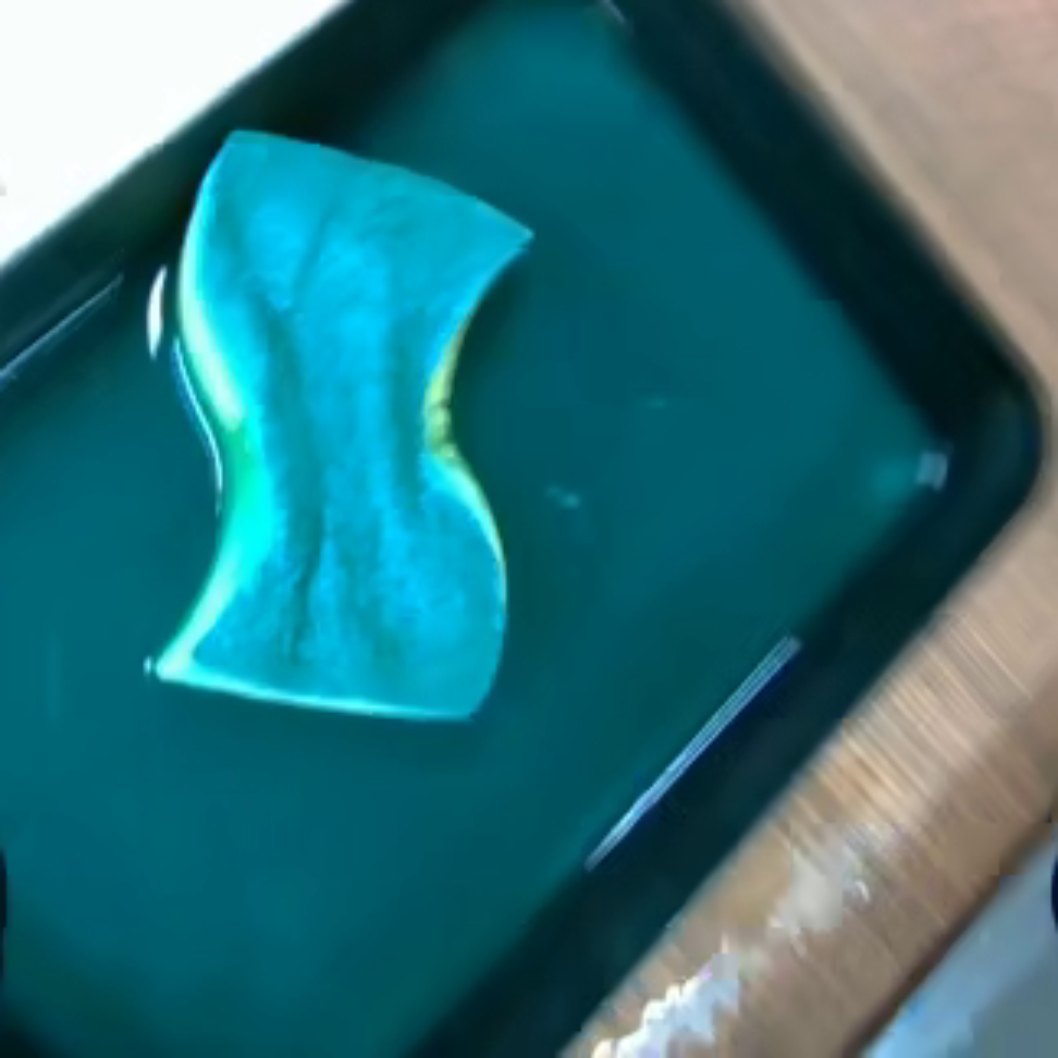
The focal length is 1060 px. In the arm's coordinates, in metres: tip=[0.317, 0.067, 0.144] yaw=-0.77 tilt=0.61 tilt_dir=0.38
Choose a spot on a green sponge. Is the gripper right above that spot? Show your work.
Green sponge: at (341, 442)
Where the gripper would land: (358, 694)
Offset right in the image ≈ -0.006 m
Offset up in the image ≈ 0.050 m
Image right, in the arm's axes = (cos(yaw), sin(yaw)) = (cos(-0.77), sin(-0.77)) = (0.718, -0.696)
Image up, in the arm's axes = (-sin(yaw), cos(yaw)) = (0.696, 0.718)
Move = offset right × image right + offset up × image up = -0.006 × (0.718, -0.696) + 0.050 × (0.696, 0.718) = (0.030, 0.040) m
Target = tip + move = (0.317, 0.067) + (0.030, 0.040) = (0.347, 0.107) m
Distance to move = √(0.030² + 0.040²) = 0.050 m
Lined up (within 0.02 m)? 0.050 ≥ 0.02, so no
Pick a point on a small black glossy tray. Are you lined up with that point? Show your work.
Small black glossy tray: at (795, 504)
Where the gripper would land: (358, 694)
Offset right in the image ≈ 0.115 m
Offset up in the image ≈ 0.043 m
Image right, in the arm's axes = (cos(yaw), sin(yaw)) = (cos(-0.77), sin(-0.77)) = (0.718, -0.696)
Image up, in the arm's axes = (-sin(yaw), cos(yaw)) = (0.696, 0.718)
Move = offset right × image right + offset up × image up = 0.115 × (0.718, -0.696) + 0.043 × (0.696, 0.718) = (0.112, -0.049) m
Target = tip + move = (0.317, 0.067) + (0.112, -0.049) = (0.429, 0.018) m
Distance to move = √(0.112² + (-0.049)²) = 0.122 m
Lined up (within 0.02 m)? 0.122 ≥ 0.02, so no
